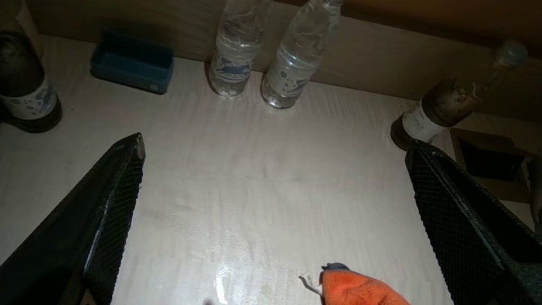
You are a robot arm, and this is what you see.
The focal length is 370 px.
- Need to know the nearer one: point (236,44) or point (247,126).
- Point (236,44).
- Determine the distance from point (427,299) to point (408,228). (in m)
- Just about 0.103 meters.
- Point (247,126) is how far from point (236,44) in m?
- 0.135 meters or so.
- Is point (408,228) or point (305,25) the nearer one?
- Point (305,25) is nearer the lens.
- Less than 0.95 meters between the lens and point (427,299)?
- Yes
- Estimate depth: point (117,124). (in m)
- The camera is 0.521 meters from point (117,124).
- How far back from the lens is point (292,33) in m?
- It's 0.483 meters away.
